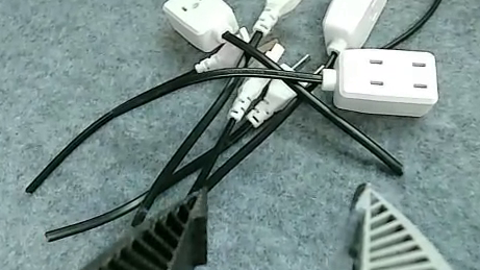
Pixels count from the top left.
For the three-way socket located at 384,82 versus the cube socket located at 199,13 in the camera frame, the vertical direction is down.
Left/right direction to push the cube socket located at 199,13 to the three-way socket located at 384,82: right.
